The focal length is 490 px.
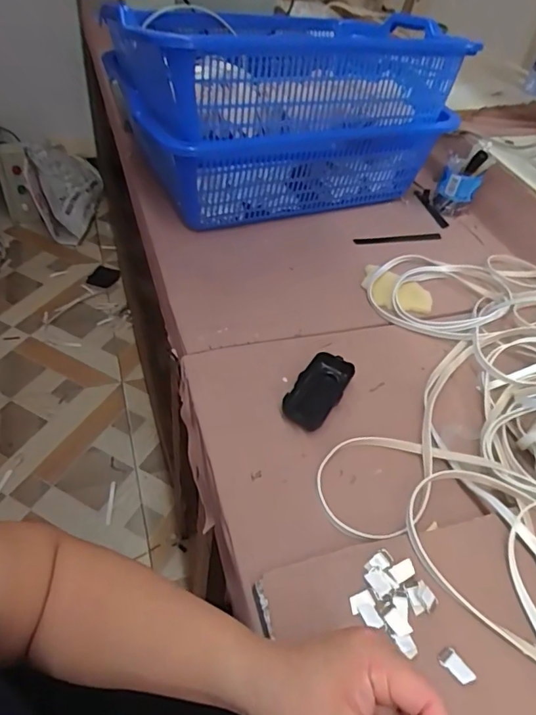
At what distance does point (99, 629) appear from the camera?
1.069ft

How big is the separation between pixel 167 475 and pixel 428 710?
1.050m

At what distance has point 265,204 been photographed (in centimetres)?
81.0

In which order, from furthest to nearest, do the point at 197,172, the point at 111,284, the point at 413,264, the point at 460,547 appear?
the point at 111,284 → the point at 413,264 → the point at 197,172 → the point at 460,547

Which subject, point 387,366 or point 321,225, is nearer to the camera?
point 387,366

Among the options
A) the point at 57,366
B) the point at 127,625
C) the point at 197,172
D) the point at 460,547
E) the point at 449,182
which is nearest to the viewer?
the point at 127,625

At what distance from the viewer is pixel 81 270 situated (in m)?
1.724

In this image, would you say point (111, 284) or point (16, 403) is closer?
point (16, 403)

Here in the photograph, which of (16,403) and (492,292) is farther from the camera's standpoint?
(16,403)

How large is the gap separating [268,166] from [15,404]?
3.192 feet

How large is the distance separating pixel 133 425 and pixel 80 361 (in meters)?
0.287

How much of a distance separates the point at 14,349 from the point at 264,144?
1.059 m

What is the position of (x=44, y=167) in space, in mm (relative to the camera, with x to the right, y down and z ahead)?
(-805, -684, 1778)

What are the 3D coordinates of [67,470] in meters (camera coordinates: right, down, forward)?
(-0.492, 0.279, 1.212)

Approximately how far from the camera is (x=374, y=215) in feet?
2.965

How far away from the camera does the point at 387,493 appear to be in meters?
0.508

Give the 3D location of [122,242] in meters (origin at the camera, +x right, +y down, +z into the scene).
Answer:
(-0.537, -0.425, 1.816)

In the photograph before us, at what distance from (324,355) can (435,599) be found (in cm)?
29.3

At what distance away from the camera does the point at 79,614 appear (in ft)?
1.074

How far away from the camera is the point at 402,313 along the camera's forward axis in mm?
716

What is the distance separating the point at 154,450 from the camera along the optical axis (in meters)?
1.259

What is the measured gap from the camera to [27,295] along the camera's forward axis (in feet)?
5.231

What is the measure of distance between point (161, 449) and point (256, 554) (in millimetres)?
862
